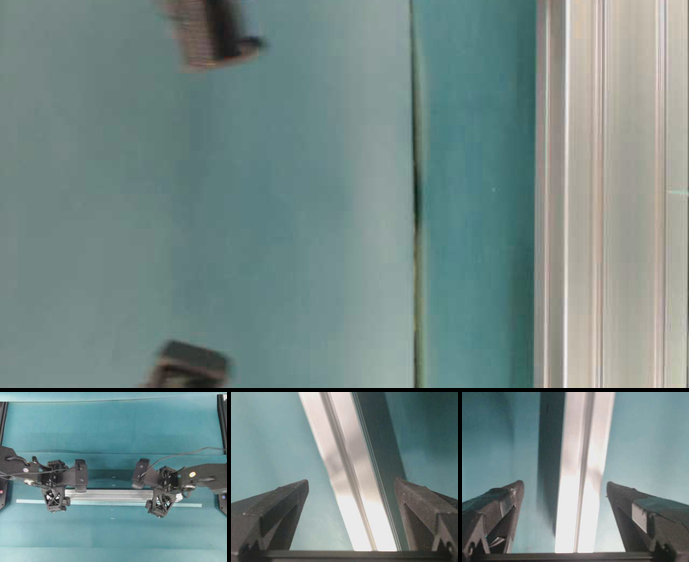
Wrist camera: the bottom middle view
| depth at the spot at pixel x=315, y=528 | 22.9 cm |
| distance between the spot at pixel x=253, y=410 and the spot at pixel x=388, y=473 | 12.8 cm |
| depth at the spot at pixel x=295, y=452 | 20.6 cm |
